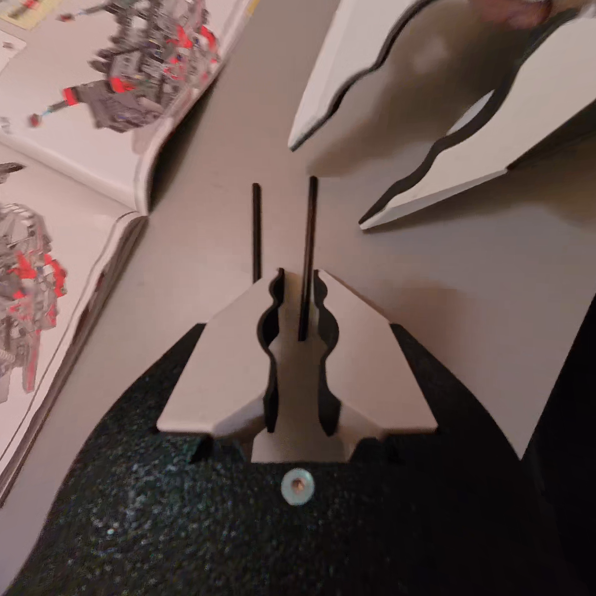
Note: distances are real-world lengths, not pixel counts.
Operator: Any idea how far pixel 262,215 is from pixel 44,210?
Robot: 120 mm
Operator: Which is closer: pixel 315,100, pixel 262,215?
Robot: pixel 315,100
Operator: distance from camera to pixel 44,210?
Robot: 152 mm
Operator: Determine the distance from pixel 530,409 to pixel 315,100.
Robot: 194 mm
